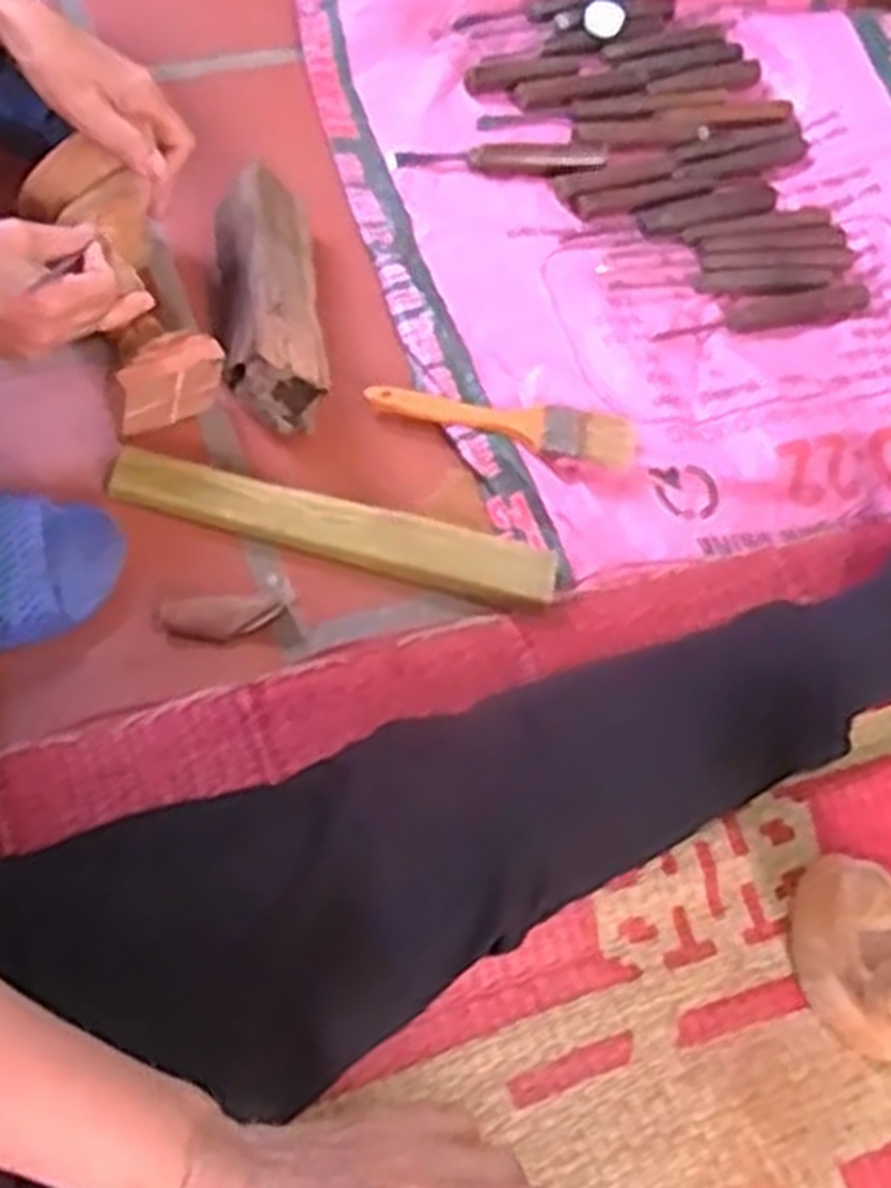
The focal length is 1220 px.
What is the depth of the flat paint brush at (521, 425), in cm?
81.6
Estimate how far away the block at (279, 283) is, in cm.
82.0
